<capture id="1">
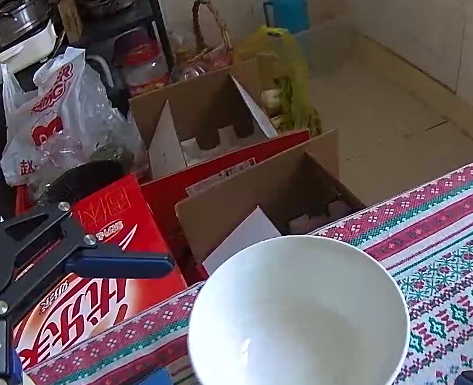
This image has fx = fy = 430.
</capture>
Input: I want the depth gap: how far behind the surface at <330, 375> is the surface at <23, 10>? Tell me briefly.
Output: Something like 0.826 m.
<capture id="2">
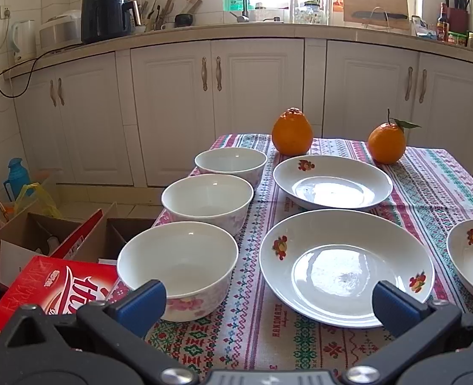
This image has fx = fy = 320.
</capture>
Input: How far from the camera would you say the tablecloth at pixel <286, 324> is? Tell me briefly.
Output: Somewhere near 0.262 m.
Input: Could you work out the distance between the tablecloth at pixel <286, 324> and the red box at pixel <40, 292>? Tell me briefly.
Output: Roughly 0.475 m.
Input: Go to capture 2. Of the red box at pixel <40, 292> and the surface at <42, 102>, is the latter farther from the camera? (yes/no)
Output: yes
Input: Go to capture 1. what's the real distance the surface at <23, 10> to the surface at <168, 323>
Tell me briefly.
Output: My estimate is 1.118 m.
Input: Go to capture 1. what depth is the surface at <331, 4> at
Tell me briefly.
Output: About 1.621 m.
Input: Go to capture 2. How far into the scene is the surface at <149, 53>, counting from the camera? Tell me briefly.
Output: Roughly 1.232 m.
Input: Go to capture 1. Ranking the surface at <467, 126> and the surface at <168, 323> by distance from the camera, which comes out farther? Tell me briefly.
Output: The surface at <467, 126>.
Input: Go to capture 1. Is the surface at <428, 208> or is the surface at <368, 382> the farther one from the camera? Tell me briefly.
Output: I think the surface at <428, 208>.
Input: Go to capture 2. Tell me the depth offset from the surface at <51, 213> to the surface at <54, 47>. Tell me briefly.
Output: About 0.183 m.
